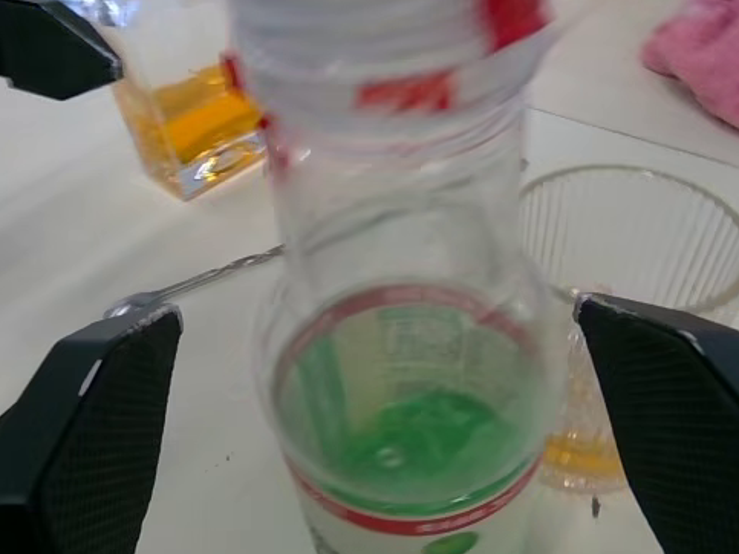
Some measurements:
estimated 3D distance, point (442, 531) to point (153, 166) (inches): 12.2
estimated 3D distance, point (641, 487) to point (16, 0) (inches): 7.8
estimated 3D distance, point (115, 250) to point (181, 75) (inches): 4.2
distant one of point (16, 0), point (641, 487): point (16, 0)
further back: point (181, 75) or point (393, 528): point (181, 75)
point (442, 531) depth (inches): 4.8
